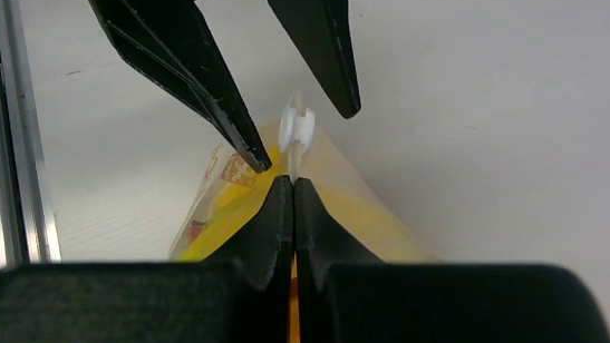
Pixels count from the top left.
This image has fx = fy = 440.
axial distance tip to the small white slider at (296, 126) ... 1 centimeter
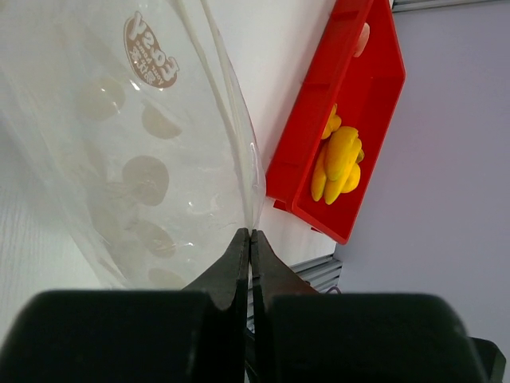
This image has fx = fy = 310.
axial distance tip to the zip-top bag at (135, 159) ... 16 centimeters
